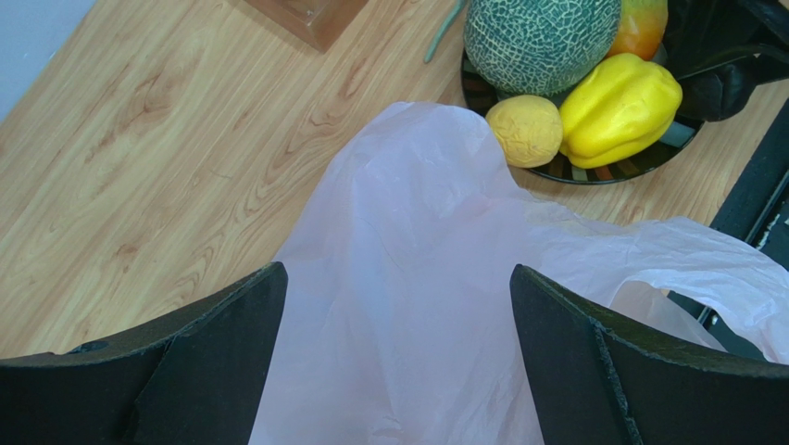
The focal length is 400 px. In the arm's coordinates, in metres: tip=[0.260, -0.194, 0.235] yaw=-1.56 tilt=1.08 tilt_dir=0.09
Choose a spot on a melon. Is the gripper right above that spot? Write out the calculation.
Melon: pixel (538, 41)
Where the gripper would land: (438, 294)
Error right in the picture ≈ 0.080 m
Error up in the picture ≈ 0.172 m
Picture right, in the arm's axes = (cos(yaw), sin(yaw)) = (cos(-1.56), sin(-1.56)) = (0.011, -1.000)
Picture up, in the arm's axes = (-sin(yaw), cos(yaw)) = (1.000, 0.011)
Move = error right × picture right + error up × picture up = 0.080 × (0.011, -1.000) + 0.172 × (1.000, 0.011) = (0.173, -0.078) m
New position = tip + move = (0.260, -0.194) + (0.173, -0.078) = (0.433, -0.272) m
Length of the move = √(0.173² + (-0.078)²) = 0.190 m
Lined up (within 0.02 m)? 0.190 ≥ 0.02, so no
